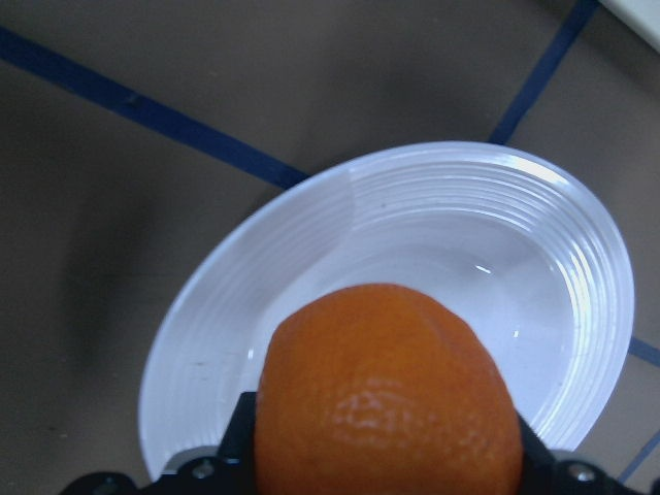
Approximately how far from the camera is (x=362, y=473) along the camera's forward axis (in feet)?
0.330

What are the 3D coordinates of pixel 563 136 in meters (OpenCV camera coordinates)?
(0.102, -0.049, 0.212)

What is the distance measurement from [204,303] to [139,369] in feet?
0.178

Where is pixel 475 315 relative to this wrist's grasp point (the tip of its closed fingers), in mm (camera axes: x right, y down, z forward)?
(56, -26, 68)

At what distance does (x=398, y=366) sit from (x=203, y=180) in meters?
0.106

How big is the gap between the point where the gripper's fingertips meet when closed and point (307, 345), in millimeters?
51

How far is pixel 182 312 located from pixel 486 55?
0.152 meters

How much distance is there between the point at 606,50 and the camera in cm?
20.1

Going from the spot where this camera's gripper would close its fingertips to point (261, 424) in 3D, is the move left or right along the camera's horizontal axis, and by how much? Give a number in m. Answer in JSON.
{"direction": "left", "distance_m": 0.030}

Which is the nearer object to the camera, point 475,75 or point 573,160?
point 475,75

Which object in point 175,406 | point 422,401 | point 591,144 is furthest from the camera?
point 591,144

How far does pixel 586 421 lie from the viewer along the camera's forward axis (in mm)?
262

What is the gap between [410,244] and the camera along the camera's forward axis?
19.9cm

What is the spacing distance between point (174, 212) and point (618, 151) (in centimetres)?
20.0

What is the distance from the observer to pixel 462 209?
190 mm

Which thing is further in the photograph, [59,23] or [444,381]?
[59,23]

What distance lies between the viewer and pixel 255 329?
0.638ft

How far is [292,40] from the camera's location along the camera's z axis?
168mm

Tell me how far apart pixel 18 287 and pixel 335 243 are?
11.8 cm

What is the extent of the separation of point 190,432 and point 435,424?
0.411 feet

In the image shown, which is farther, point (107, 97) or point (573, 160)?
point (573, 160)

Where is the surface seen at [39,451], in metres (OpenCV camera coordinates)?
(-0.125, 0.087, 0.201)

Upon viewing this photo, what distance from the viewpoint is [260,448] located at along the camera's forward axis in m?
0.114

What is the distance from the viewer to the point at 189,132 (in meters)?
0.171

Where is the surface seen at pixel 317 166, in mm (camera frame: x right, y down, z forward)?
(-7, -32, 187)

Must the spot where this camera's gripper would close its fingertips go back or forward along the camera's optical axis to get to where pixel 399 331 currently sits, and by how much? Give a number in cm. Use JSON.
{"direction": "back", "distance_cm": 3.9}

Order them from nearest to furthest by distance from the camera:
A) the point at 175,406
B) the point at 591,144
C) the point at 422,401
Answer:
the point at 422,401 < the point at 175,406 < the point at 591,144
